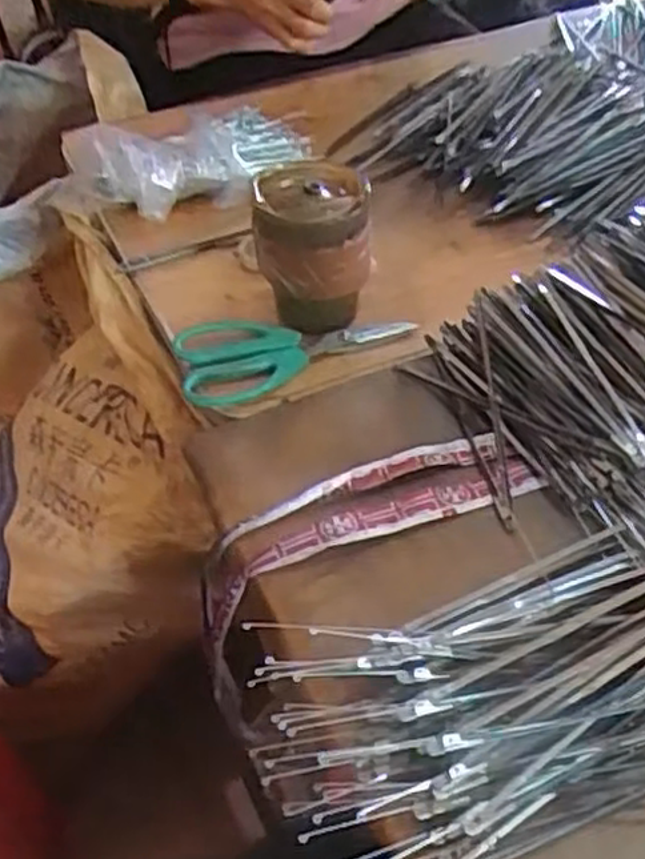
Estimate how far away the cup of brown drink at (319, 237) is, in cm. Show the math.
Edge pixels: (311, 159), (311, 335)
Real size ≈ 13.1 cm
Apparent size = 335 - 159 = 176 px
Focal length ≈ 890 px
Depth = focal length * real size / apparent size = 890 * 13.1 / 176 = 66.2 cm
